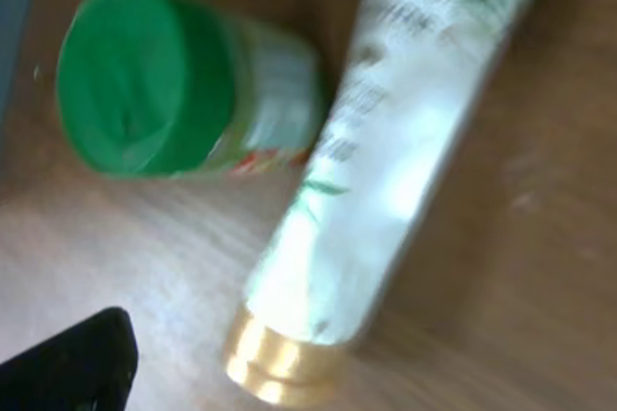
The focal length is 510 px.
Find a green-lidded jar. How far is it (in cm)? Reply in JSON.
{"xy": [191, 92], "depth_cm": 16.1}
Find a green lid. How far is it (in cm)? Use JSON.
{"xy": [146, 75], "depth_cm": 16.6}
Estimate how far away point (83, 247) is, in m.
0.316
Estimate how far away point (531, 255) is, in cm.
19.1
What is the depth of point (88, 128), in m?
0.177
